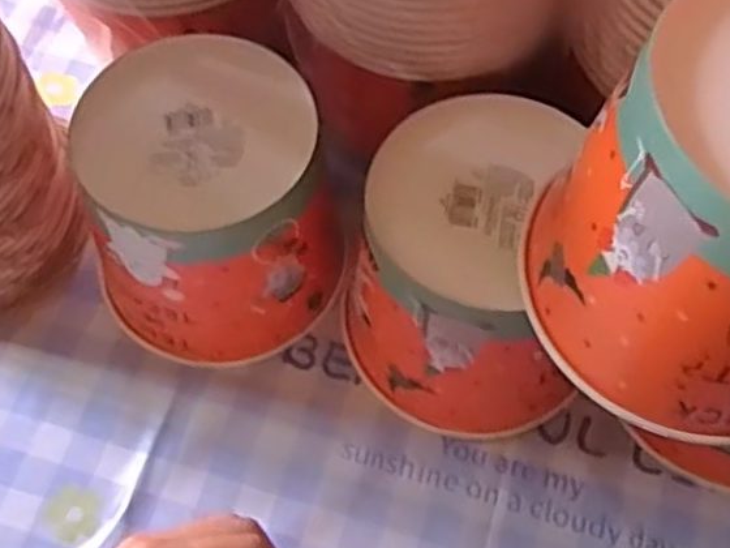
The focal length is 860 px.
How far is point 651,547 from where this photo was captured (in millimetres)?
491

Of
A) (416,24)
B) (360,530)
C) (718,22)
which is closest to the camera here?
(718,22)

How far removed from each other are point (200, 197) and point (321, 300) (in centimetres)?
13.3

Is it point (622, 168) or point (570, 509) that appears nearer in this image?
point (622, 168)

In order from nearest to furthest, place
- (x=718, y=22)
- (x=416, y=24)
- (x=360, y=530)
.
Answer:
(x=718, y=22) → (x=416, y=24) → (x=360, y=530)

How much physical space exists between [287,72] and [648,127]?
0.23 meters

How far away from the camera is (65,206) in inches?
21.90

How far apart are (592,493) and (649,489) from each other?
0.113ft

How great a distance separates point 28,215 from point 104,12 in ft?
0.43

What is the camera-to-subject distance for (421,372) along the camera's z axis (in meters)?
0.47

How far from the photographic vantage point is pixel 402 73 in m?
0.47

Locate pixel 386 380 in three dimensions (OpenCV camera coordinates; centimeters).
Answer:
(1.3, 6.2, 50.6)

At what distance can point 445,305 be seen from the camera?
42.3 cm

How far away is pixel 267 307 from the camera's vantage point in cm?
50.4

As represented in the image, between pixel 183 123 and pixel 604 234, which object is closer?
pixel 604 234

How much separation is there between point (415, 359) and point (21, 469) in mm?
242

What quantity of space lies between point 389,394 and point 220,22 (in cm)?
24.6

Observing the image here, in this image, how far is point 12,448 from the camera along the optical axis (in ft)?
1.67

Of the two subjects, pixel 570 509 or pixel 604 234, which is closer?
pixel 604 234

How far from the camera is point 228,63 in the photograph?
0.48m

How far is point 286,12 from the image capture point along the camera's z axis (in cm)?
50.4

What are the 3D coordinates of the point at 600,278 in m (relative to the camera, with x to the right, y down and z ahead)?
(0.093, 0.002, 0.342)

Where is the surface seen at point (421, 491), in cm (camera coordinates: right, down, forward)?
(3.3, 12.7, 50.3)
